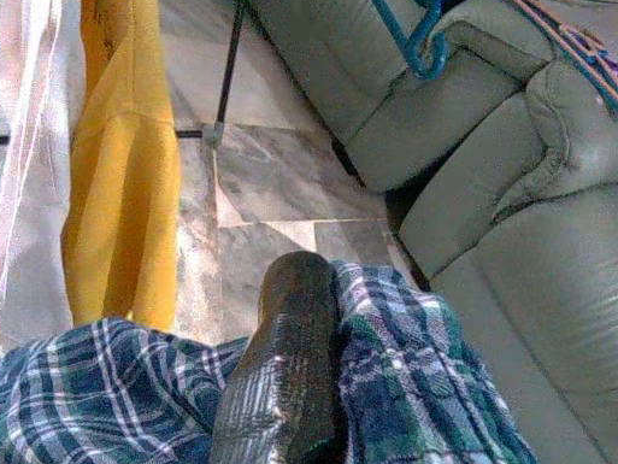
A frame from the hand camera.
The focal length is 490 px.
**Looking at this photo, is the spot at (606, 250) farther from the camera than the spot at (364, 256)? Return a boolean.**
false

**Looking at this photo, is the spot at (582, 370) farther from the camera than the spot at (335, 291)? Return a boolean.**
true

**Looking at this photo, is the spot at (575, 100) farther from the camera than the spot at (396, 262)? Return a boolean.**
false

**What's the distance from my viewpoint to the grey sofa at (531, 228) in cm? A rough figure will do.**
98 cm

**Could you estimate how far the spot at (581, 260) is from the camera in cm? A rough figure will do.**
93 cm

